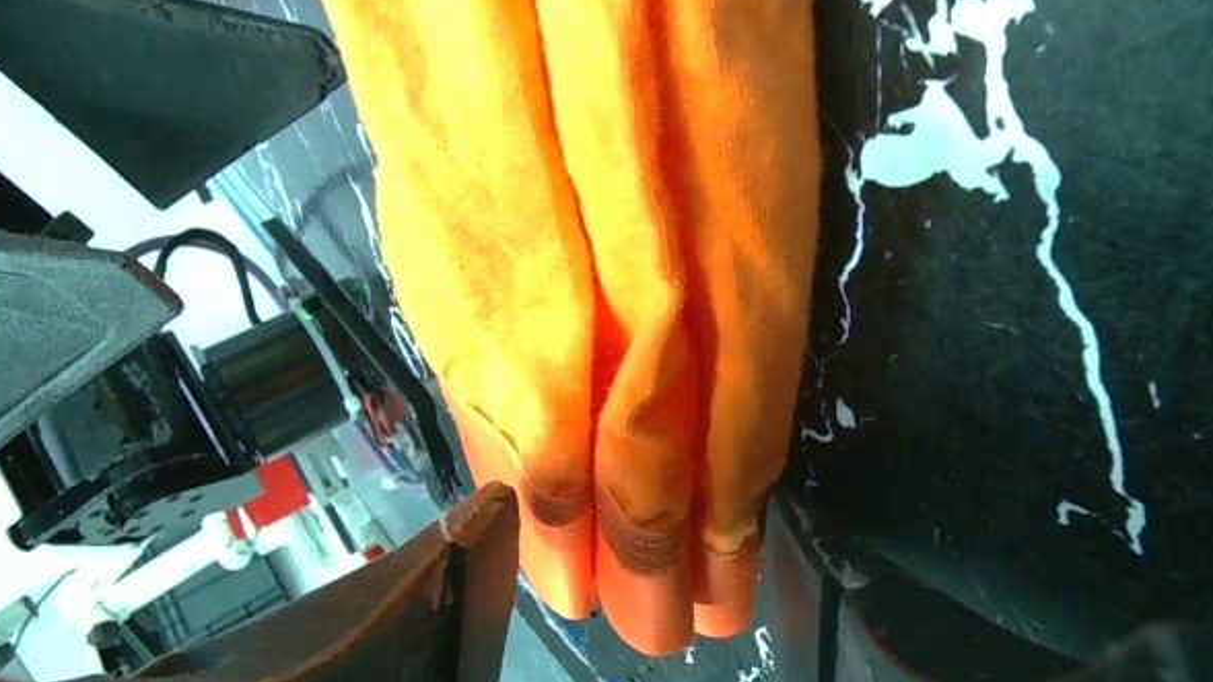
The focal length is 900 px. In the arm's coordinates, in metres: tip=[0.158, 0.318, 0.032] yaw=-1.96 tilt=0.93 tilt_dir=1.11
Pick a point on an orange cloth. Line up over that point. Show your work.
Orange cloth: at (571, 27)
Going straight down, the gripper lands at: (638, 502)
Error right in the image ~ -0.004 m
Error up in the image ~ 0.079 m
Image right, in the arm's axes = (cos(yaw), sin(yaw)) = (cos(-1.96), sin(-1.96)) = (-0.379, -0.925)
Image up, in the arm's axes = (-sin(yaw), cos(yaw)) = (0.925, -0.379)
Move = error right * image right + error up * image up = -0.004 * (-0.379, -0.925) + 0.079 * (0.925, -0.379) = (0.075, -0.026) m
Goal = tip + move = (0.158, 0.318) + (0.075, -0.026) = (0.233, 0.292) m
Distance to move = sqrt(0.075**2 + (-0.026)**2) = 0.079 m
Lined up already (within 0.02 m)? 0.079 >= 0.02, so no
